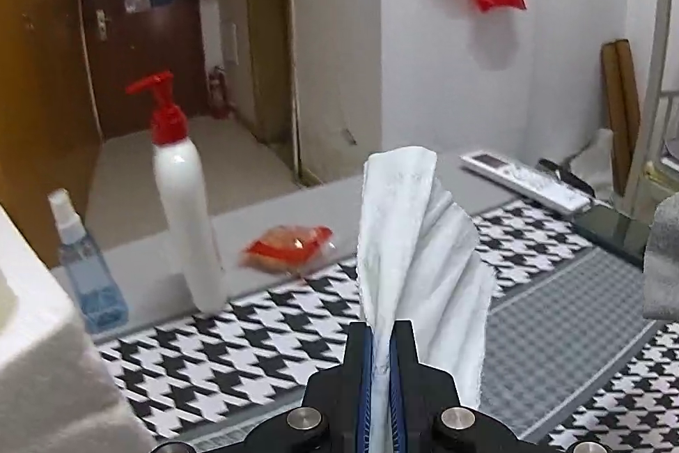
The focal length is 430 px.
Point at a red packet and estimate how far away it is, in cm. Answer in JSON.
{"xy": [292, 244], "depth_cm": 40.2}
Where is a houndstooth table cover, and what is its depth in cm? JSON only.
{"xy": [236, 366], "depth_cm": 30.1}
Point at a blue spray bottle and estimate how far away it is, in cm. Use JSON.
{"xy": [86, 268], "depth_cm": 30.1}
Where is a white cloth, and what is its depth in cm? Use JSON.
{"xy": [417, 254], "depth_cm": 14.1}
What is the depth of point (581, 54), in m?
1.844
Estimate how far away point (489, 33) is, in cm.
150.1
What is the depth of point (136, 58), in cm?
300.9
